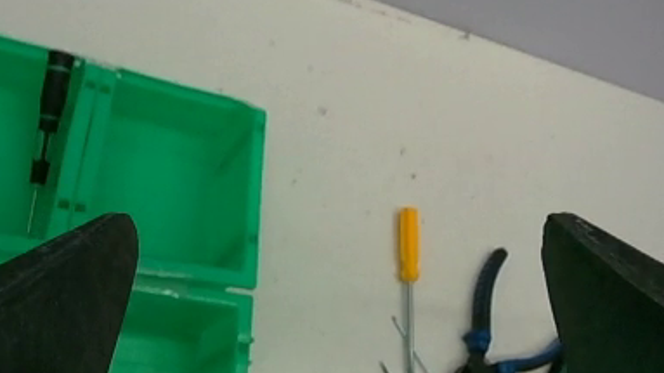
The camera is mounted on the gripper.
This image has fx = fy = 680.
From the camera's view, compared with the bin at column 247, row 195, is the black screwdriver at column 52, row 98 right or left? left
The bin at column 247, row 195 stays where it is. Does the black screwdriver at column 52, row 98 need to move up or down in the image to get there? down
